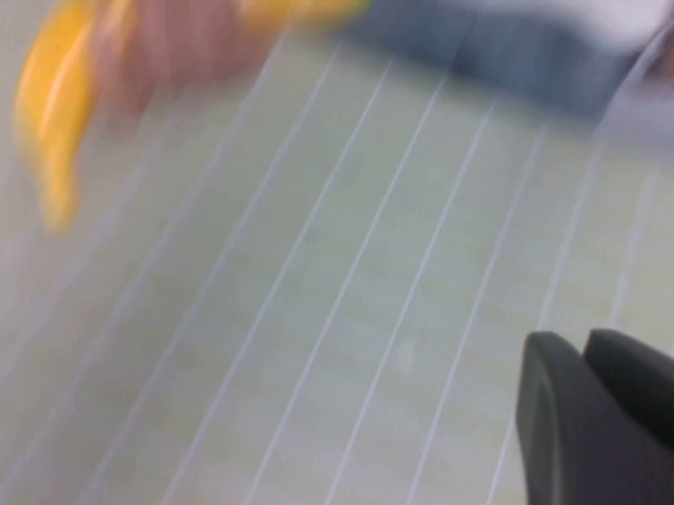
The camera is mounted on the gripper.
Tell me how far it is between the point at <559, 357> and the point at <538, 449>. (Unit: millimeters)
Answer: around 16 mm
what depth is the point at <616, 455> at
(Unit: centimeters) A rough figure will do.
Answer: around 7 cm
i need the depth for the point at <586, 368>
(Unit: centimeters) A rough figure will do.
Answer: around 10 cm
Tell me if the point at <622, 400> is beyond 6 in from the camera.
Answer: no
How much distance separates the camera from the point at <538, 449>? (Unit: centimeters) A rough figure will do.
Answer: around 11 cm
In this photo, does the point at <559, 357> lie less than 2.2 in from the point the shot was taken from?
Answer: no
